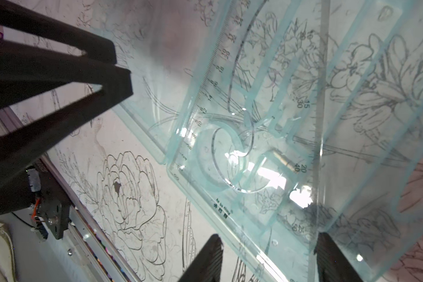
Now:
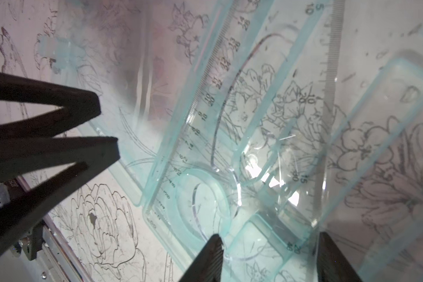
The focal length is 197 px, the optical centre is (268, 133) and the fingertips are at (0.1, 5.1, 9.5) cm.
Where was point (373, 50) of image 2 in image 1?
out of view
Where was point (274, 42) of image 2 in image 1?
out of view
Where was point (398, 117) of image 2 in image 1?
[377, 33]
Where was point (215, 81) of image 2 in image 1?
[230, 37]
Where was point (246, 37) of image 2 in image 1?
out of view
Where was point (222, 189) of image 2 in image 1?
[237, 130]
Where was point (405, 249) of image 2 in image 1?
[393, 146]
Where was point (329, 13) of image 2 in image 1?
out of view
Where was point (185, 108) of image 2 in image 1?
[204, 65]
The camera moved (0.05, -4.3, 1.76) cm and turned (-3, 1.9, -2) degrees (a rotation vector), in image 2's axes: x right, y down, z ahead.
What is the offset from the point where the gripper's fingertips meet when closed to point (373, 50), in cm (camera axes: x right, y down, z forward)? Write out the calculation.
Same point in image 1: out of view, so can't triangulate
Depth ≈ 8.0 cm
Right of the camera ≈ 4.3 cm
Down from the camera ≈ -3.2 cm
Offset = (right, down, depth) - fingertips = (4.3, -3.2, 8.0) - (0.1, 5.1, 9.5) = (4.2, -8.3, -1.5) cm
Between the fingers? no
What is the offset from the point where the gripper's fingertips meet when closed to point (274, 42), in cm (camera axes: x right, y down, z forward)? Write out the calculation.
Same point in image 1: out of view, so can't triangulate
Depth ≈ 9.8 cm
Right of the camera ≈ 0.3 cm
Down from the camera ≈ -4.2 cm
Offset = (right, down, depth) - fingertips = (0.3, -4.2, 9.8) - (0.1, 5.1, 9.5) = (0.2, -9.3, 0.3) cm
Between the fingers? no
